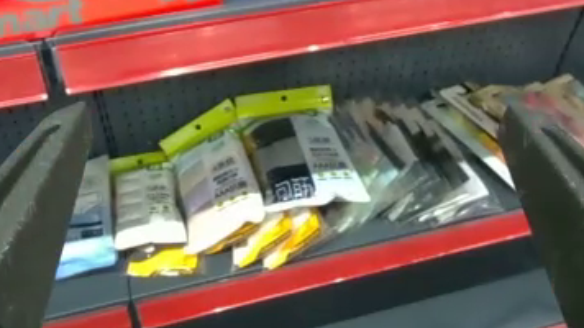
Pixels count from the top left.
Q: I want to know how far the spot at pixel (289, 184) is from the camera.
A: 73.7 centimeters
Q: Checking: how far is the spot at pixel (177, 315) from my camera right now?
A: 73.9 centimeters
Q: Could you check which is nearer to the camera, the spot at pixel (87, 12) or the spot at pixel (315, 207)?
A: The spot at pixel (87, 12)
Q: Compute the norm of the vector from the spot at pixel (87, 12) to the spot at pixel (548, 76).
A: 93.8 centimeters
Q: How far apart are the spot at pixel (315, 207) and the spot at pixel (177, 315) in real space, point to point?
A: 24.0 centimeters
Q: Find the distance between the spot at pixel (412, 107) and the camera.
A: 96.6 centimeters
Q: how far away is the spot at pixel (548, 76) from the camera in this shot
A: 108.8 centimeters
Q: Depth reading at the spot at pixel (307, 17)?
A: 46.9 centimeters
